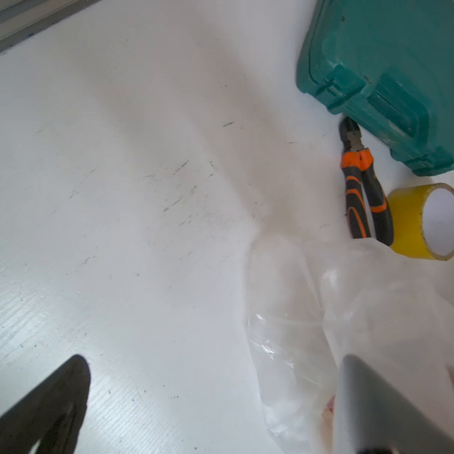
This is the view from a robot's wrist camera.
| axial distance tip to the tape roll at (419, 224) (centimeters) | 20.4 |
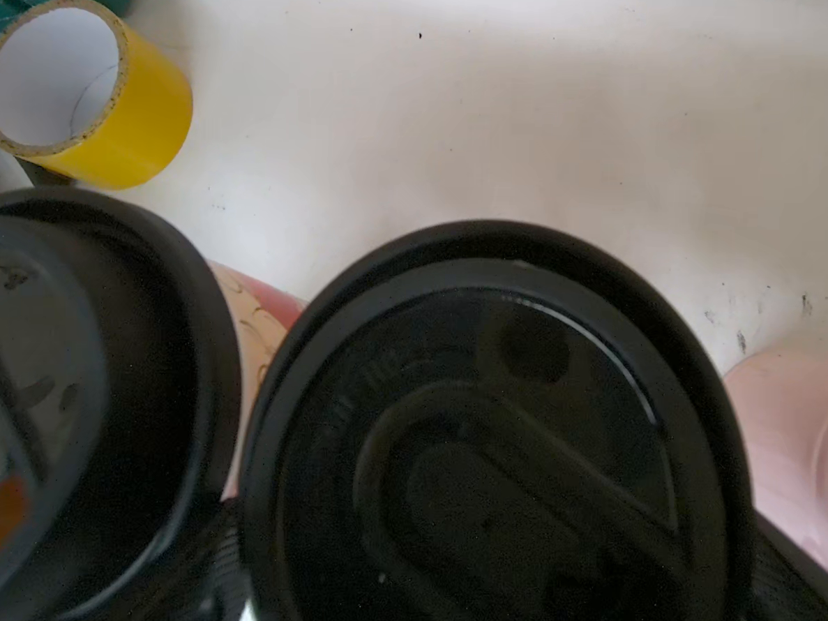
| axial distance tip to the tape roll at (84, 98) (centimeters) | 24.3 |
